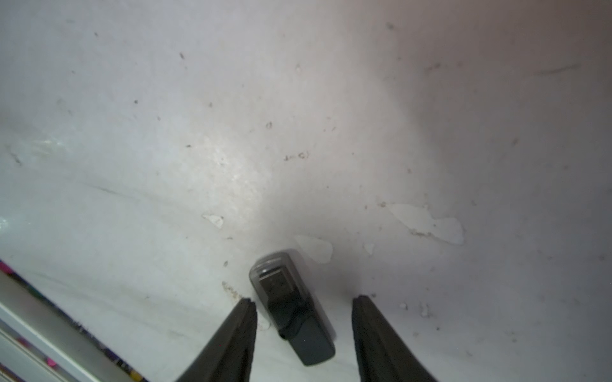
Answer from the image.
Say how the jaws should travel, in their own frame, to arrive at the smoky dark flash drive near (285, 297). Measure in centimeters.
0.8 cm to the left; 0.7 cm up; 0.0 cm forward

